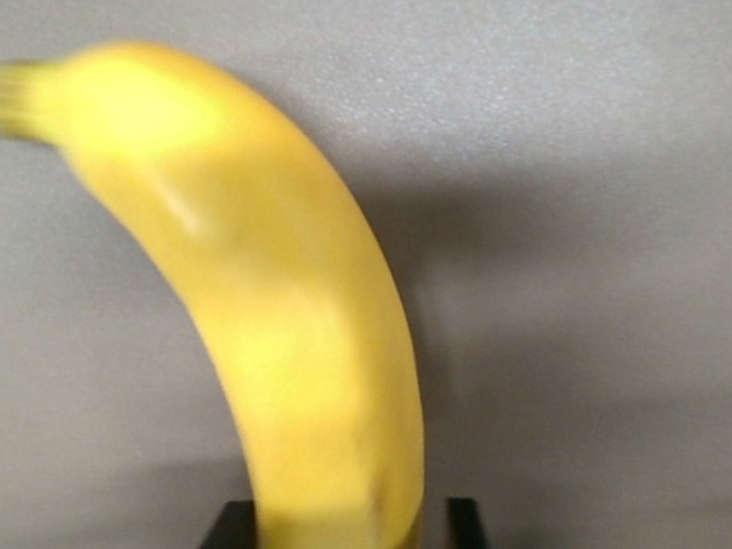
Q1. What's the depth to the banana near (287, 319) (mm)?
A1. Roughly 117 mm.

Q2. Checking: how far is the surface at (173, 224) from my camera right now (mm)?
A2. Roughly 114 mm.

